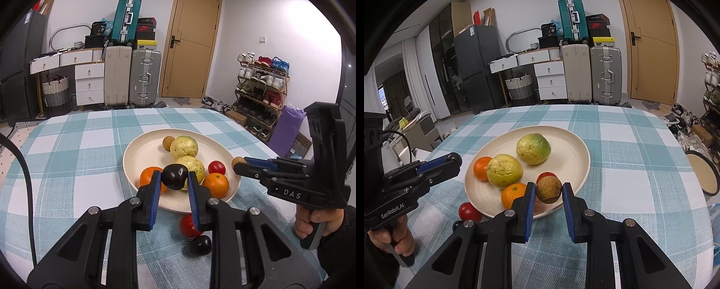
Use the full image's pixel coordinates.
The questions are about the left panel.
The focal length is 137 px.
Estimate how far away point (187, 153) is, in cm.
24.4
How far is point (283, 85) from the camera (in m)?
1.249
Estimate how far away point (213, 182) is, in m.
0.195
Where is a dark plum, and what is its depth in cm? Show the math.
Location: (174, 176)
Opposite edges: (169, 189), (179, 163)
Size in the image = sqrt((179 - 169)^2 + (189 - 163)^2) = 28 px
Physical size ≈ 2.5 cm
Depth = focal length * physical size / size in the image = 137 * 2.5 / 28 = 12.2 cm
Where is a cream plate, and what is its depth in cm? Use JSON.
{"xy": [142, 155], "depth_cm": 26.1}
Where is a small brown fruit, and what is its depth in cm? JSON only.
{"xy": [168, 141], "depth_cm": 28.9}
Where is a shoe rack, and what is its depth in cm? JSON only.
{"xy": [260, 88], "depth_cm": 160.5}
